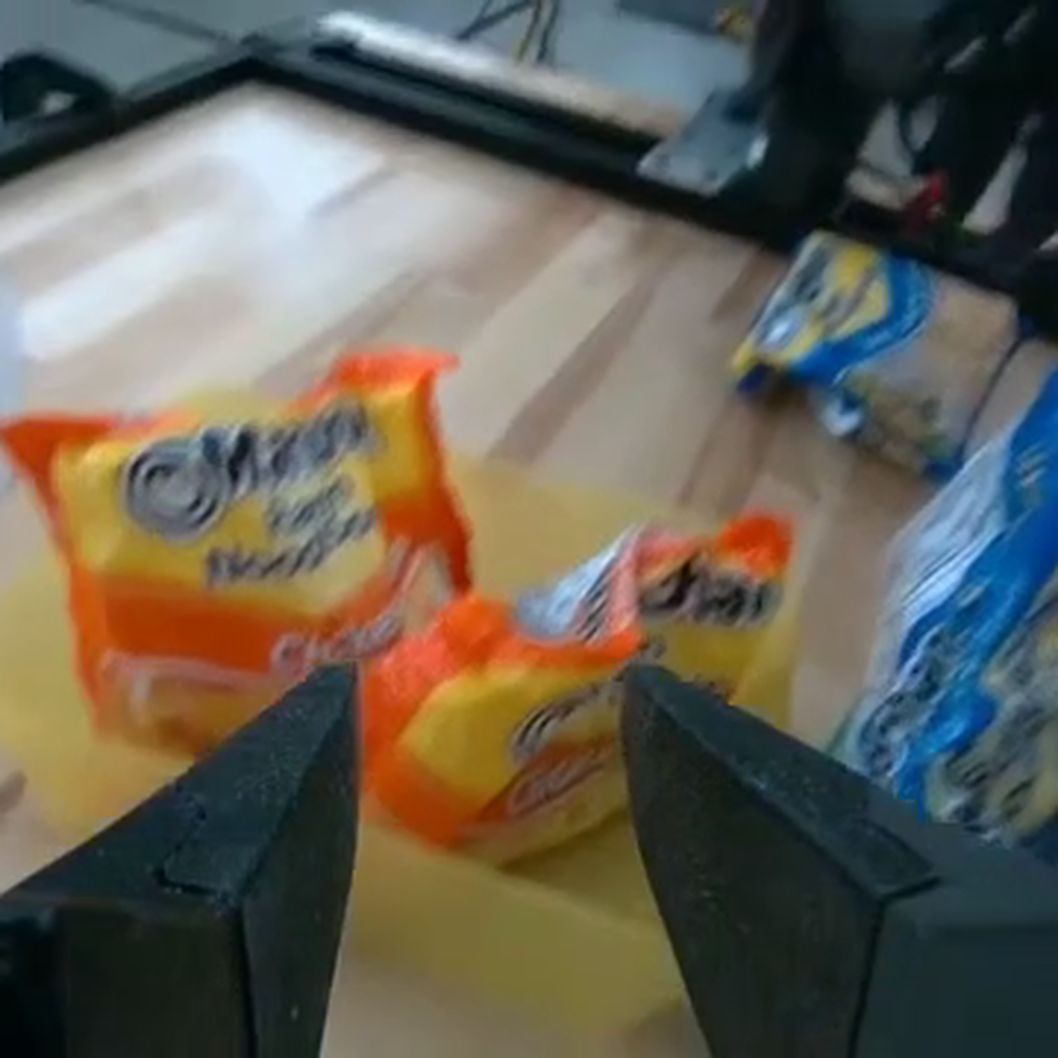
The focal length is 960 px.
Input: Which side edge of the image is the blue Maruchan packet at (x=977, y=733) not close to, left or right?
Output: Left
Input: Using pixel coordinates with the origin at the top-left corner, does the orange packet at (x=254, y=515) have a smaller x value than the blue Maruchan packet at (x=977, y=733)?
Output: Yes
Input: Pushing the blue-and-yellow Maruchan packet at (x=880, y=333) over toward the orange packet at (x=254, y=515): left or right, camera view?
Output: Left
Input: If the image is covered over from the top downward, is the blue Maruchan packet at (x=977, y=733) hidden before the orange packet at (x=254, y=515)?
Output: No
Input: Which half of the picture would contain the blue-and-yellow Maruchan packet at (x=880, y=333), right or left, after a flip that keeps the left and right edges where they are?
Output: Right
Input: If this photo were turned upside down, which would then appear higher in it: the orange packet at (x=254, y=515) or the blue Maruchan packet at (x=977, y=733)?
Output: The blue Maruchan packet
